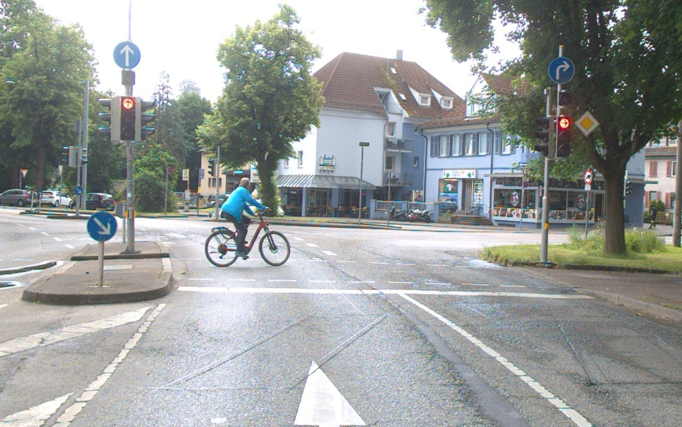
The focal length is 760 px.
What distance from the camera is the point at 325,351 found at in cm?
748

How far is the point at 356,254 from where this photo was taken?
19.8 meters

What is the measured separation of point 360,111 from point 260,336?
188ft

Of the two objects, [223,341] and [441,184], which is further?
[441,184]

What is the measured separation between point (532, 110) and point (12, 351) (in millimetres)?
17049

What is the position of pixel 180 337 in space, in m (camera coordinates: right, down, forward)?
(-1.68, 1.24, 8.15)

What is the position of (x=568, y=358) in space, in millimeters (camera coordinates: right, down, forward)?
(2230, 1354, 7365)

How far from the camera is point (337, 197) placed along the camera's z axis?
6465cm

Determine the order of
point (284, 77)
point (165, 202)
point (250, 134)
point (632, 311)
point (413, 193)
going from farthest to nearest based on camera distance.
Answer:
point (413, 193) > point (165, 202) > point (250, 134) > point (284, 77) > point (632, 311)

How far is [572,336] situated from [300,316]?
335 centimetres

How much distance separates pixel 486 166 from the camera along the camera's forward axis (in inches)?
2201

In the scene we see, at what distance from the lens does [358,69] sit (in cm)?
6980

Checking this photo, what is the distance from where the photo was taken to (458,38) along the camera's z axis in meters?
21.5

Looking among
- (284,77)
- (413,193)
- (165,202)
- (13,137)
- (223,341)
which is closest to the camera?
(223,341)

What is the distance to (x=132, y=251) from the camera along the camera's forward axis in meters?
17.3

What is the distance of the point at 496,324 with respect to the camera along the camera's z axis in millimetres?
9338

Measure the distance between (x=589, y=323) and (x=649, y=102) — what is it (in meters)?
12.5

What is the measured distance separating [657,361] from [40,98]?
74.3 metres

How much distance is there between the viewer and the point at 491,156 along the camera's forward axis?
55.5m

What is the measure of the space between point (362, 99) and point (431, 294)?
183ft

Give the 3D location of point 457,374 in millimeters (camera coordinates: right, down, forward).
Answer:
(1034, 1361, 6731)

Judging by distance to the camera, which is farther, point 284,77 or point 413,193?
point 413,193

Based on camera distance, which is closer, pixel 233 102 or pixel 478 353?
pixel 478 353
